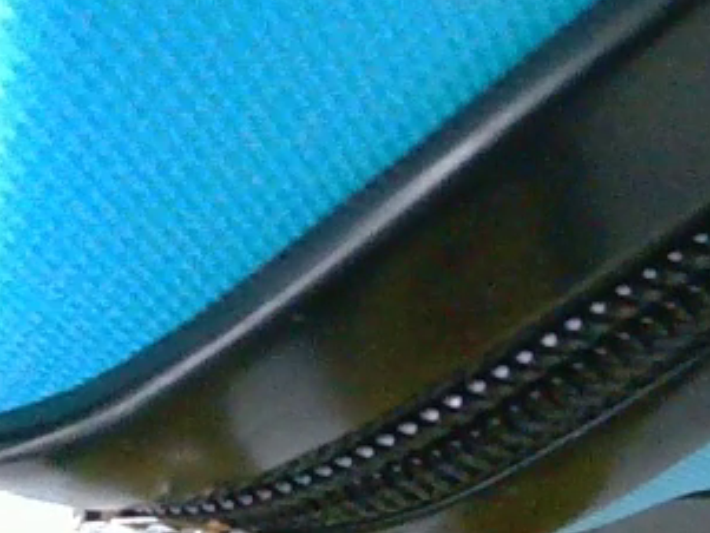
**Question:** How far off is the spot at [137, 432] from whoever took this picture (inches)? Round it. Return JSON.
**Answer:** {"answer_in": 2}

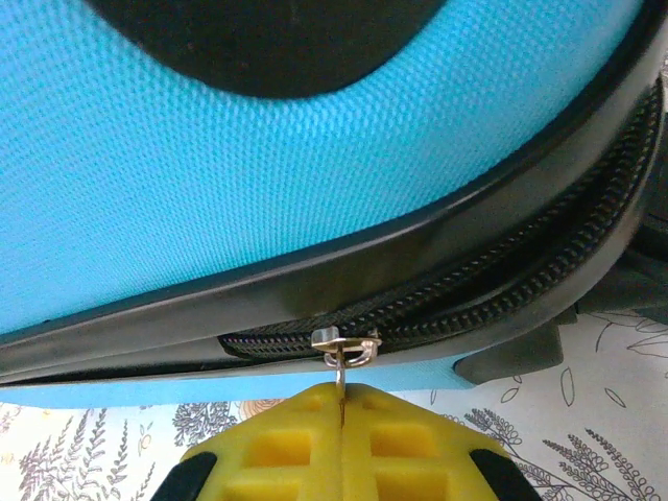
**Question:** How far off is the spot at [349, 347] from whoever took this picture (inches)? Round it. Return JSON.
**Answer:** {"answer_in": 3}

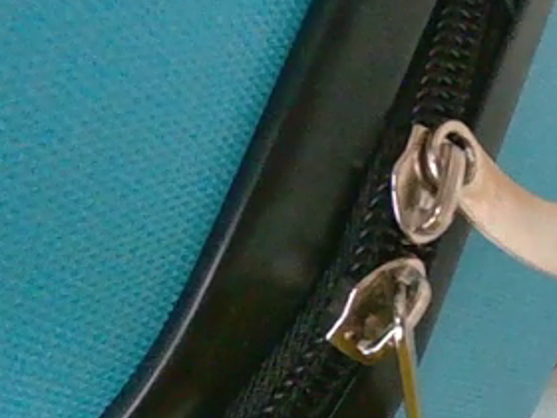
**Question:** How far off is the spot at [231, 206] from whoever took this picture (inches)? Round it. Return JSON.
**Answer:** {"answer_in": 3}

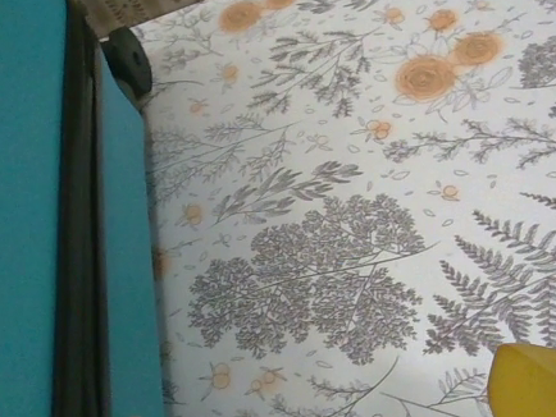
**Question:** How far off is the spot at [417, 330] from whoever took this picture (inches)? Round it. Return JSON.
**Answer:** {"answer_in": 11}

